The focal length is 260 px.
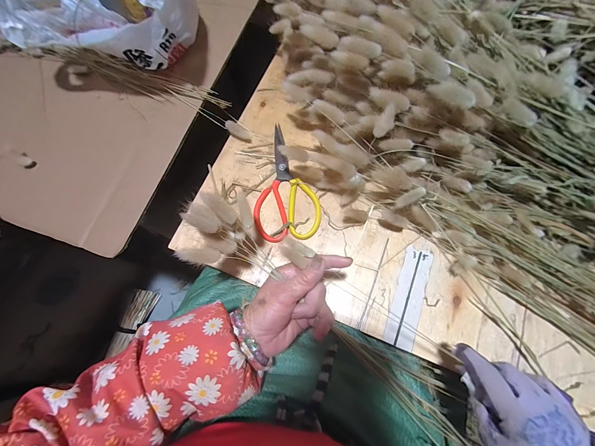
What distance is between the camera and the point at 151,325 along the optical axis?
0.937ft

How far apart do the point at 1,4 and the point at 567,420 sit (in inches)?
31.67

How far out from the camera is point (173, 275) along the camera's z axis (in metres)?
0.955

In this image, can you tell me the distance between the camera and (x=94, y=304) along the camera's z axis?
29.67 inches

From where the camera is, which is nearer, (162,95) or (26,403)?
(26,403)

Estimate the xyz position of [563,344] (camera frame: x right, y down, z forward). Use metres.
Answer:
(0.339, 0.155, 0.335)

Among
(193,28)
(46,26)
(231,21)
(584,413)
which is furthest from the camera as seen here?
(231,21)

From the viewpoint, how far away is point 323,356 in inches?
12.48

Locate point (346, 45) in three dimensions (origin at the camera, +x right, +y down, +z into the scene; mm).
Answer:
(60, -217, 322)

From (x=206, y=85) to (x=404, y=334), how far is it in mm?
504

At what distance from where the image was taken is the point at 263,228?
39.8 cm

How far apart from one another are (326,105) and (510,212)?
0.294m

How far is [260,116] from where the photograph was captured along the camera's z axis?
1.532 ft

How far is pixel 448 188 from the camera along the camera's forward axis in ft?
1.194

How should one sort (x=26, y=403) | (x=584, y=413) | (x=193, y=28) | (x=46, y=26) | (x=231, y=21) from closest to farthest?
1. (x=26, y=403)
2. (x=584, y=413)
3. (x=46, y=26)
4. (x=193, y=28)
5. (x=231, y=21)

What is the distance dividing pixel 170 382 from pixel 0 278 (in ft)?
1.819

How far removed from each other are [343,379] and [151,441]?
0.637 feet

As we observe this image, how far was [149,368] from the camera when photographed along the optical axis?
0.797 ft

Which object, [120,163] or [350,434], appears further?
[120,163]

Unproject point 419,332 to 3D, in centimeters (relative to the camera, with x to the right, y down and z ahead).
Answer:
(16.0, 14.4, 34.5)

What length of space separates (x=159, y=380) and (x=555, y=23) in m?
0.626

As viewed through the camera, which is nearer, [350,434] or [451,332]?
[350,434]

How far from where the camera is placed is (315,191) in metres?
0.415
